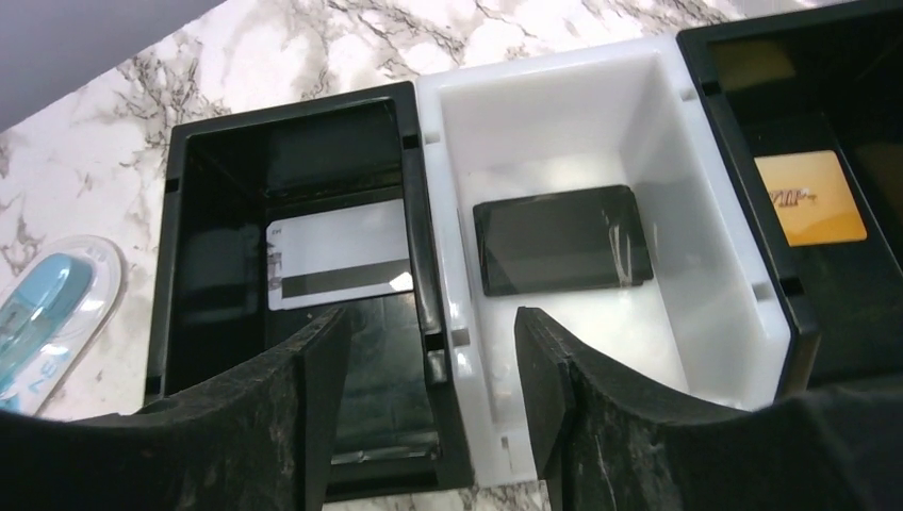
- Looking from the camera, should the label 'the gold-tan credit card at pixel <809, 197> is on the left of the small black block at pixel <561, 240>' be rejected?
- yes
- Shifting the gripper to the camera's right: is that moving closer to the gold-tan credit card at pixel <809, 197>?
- yes
